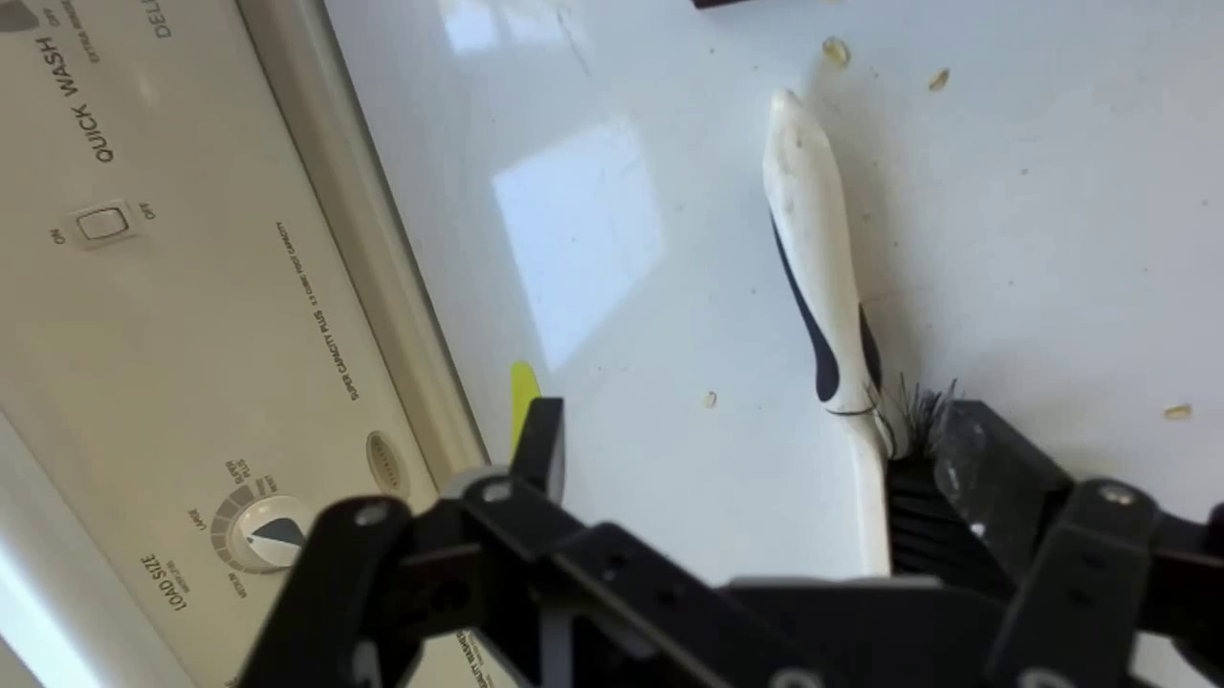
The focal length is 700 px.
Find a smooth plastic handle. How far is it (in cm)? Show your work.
Location: (805, 197)
Opposite edges: (781, 91), (854, 412)
Span in the image = √((854 − 781)² + (412 − 91)²) = 329 px
Actual span ≈ 12.1 cm
Depth = focal length × actual span / span in the image = 700 × 12.1 / 329 = 25.7 cm
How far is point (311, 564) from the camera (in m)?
0.10
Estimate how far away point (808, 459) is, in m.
0.32
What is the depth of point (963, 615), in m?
0.09
